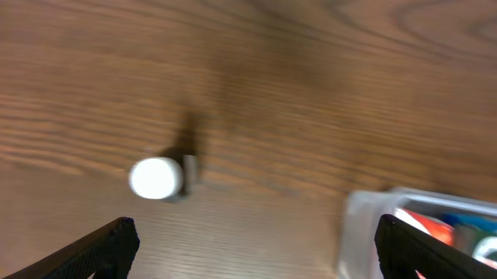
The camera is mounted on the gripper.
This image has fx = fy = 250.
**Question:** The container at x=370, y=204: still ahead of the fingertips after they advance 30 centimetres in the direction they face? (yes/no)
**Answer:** no

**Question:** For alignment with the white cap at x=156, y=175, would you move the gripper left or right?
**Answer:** left

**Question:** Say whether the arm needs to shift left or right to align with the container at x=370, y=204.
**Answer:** right

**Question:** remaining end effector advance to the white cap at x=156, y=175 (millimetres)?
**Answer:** 78 millimetres

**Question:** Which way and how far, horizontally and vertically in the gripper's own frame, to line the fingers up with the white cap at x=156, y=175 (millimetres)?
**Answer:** left by 66 millimetres, down by 29 millimetres

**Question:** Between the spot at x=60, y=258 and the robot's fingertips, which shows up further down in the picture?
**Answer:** the spot at x=60, y=258

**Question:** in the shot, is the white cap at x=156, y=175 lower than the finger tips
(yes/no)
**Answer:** no

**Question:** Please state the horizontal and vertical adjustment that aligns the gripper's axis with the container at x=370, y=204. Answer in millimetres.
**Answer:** right by 144 millimetres, down by 131 millimetres

